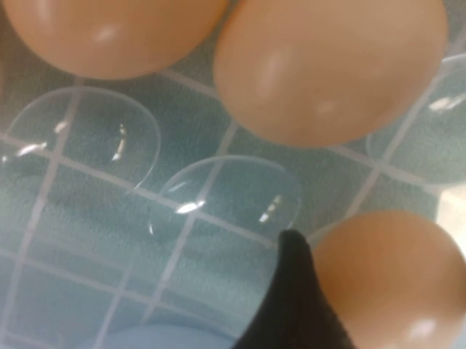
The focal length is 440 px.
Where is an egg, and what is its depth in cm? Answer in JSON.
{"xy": [313, 73], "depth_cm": 9.1}
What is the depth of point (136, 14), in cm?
8.6
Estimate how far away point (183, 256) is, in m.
0.156
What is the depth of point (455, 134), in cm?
13.7
